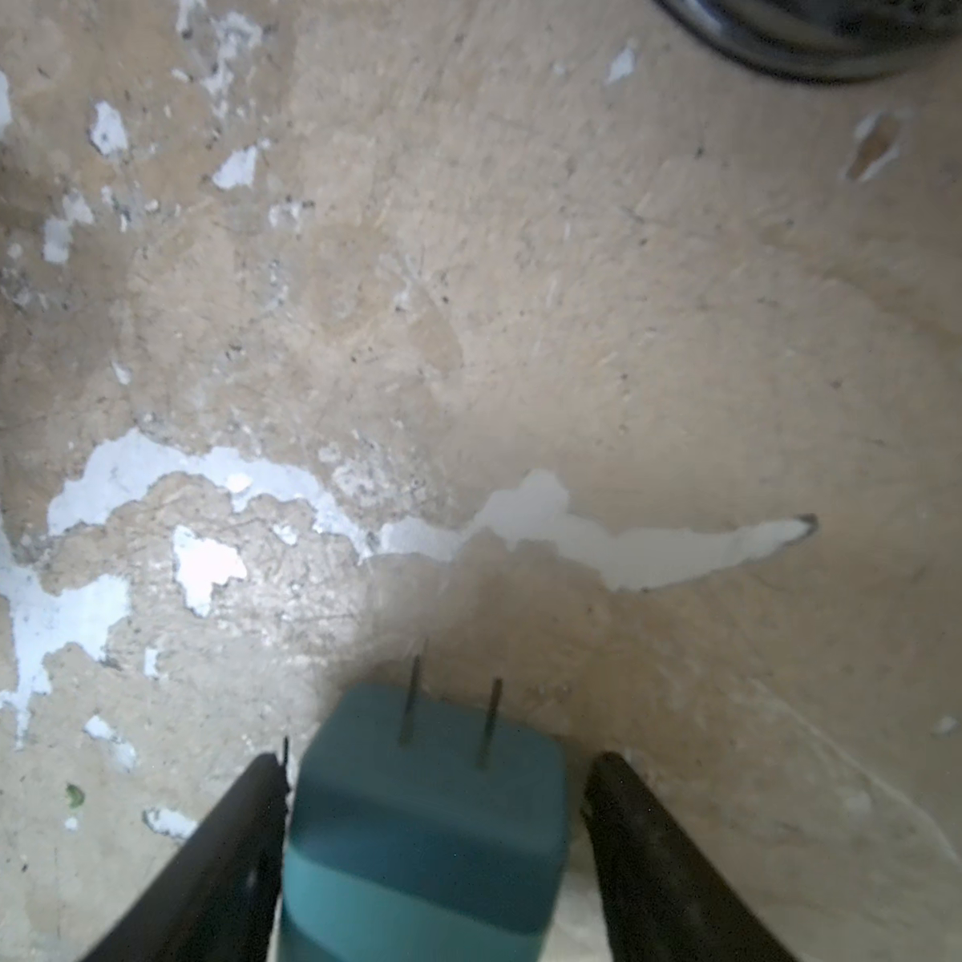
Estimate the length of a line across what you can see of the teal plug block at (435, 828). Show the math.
True span ≈ 4.0 cm
Edge pixels: (290, 821), (567, 836)
Span in the image = √((567 - 290)² + (836 - 821)²) = 277 px
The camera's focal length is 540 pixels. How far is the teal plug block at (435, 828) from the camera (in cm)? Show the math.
Depth = focal length · true span / span in the image = 540 · 4.0 / 277 = 7.8 cm
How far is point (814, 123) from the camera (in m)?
0.079
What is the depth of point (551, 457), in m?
0.092
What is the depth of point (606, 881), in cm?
8.8
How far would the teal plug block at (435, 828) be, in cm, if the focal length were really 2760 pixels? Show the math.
Depth = focal length · true span / span in the image = 2760 · 4.0 / 277 = 39.9 cm
